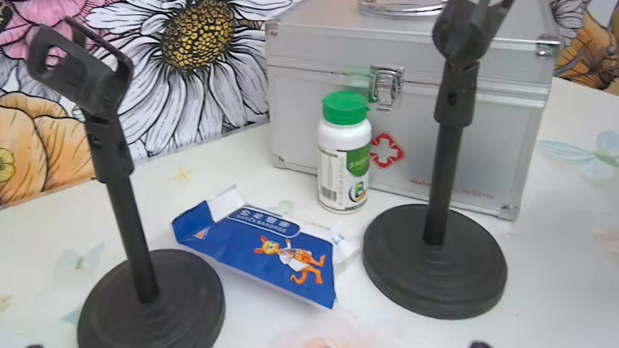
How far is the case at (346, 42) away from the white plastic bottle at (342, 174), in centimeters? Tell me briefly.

My estimate is 12 centimetres.

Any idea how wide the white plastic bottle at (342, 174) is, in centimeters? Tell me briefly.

Close to 5 centimetres.

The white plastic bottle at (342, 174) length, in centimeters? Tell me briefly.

11 centimetres end to end.

